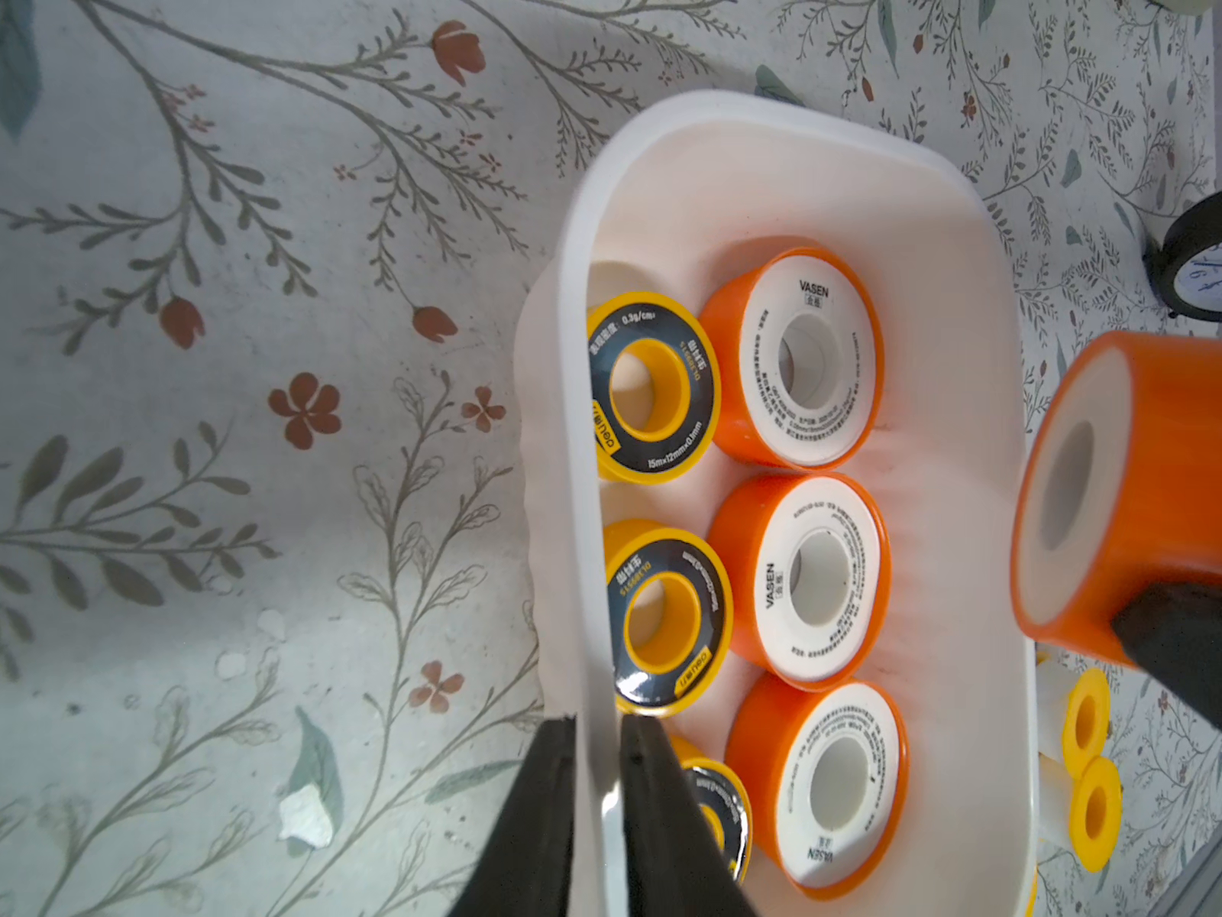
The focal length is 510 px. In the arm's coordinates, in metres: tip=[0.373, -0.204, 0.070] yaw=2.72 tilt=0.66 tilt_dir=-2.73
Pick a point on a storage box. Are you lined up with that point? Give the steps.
Storage box: at (787, 174)
Going straight down, the gripper lands at: (514, 639)
Gap right in the picture ≈ 0.067 m
Gap up in the picture ≈ 0.124 m
Picture right, in the arm's axes = (cos(yaw), sin(yaw)) = (cos(2.72), sin(2.72)) = (-0.912, 0.409)
Picture up, in the arm's axes = (-sin(yaw), cos(yaw)) = (-0.409, -0.912)
Move = gap right · picture right + gap up · picture up = 0.067 · (-0.912, 0.409) + 0.124 · (-0.409, -0.912) = (-0.112, -0.086) m
Goal = tip + move = (0.373, -0.204) + (-0.112, -0.086) = (0.261, -0.290) m
Distance to move = √((-0.112)² + (-0.086)²) = 0.141 m
Lined up (within 0.02 m)? 0.141 ≥ 0.02, so no
